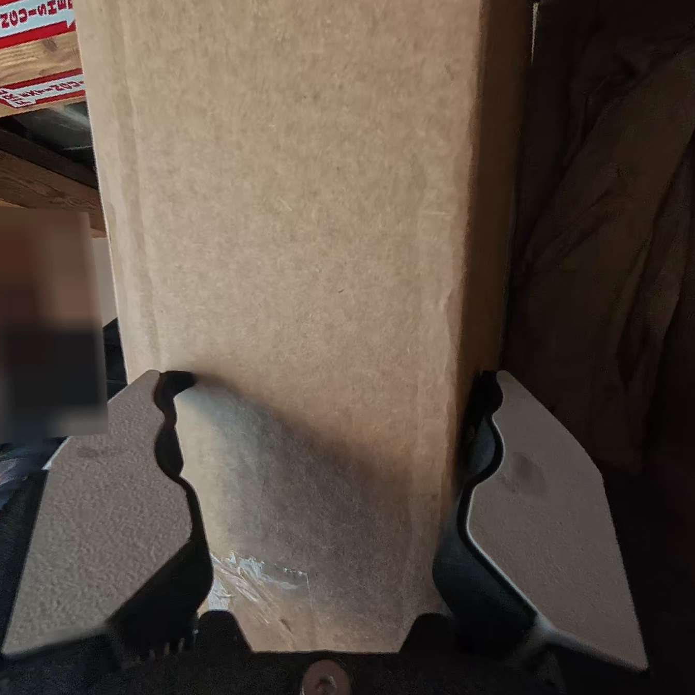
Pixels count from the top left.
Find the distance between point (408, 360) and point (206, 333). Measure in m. 0.057 m
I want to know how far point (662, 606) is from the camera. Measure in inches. 2.4 in
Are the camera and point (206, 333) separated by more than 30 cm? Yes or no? No
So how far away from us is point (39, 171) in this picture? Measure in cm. 207.1 cm
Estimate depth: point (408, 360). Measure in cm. 9.9 cm
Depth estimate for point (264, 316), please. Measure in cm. 10.9 cm
